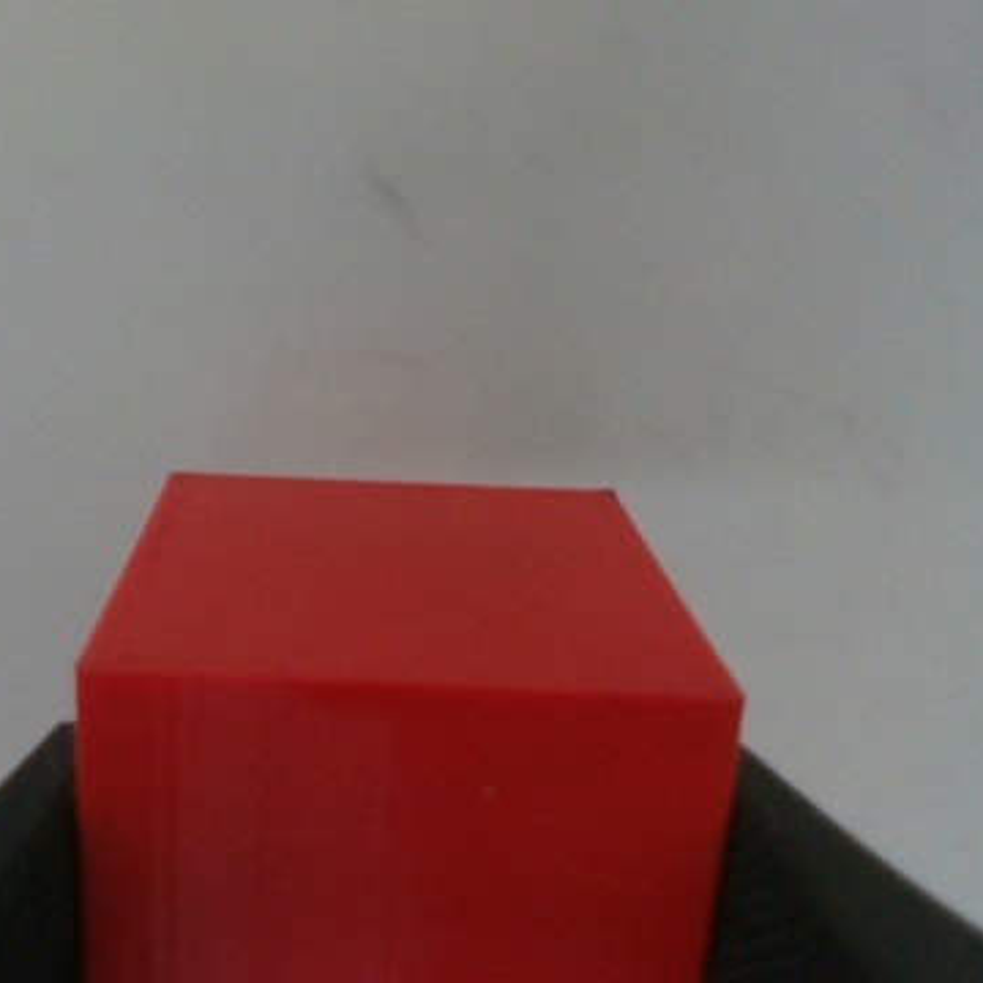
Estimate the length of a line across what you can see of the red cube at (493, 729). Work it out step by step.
Physical size: about 5.1 cm
Edge pixels: (77, 729), (735, 729)
Size in the image = 735 - 77 = 658 px
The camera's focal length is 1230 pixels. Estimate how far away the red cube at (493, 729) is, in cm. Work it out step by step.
Distance from the camera = focal length * physical size / size in the image = 1230 * 5.1 / 658 = 9.5 cm
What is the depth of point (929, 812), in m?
0.202
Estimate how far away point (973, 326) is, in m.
0.179
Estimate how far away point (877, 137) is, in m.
0.171
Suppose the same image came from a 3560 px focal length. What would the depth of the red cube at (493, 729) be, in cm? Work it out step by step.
Distance from the camera = focal length * physical size / size in the image = 3560 * 5.1 / 658 = 27.6 cm
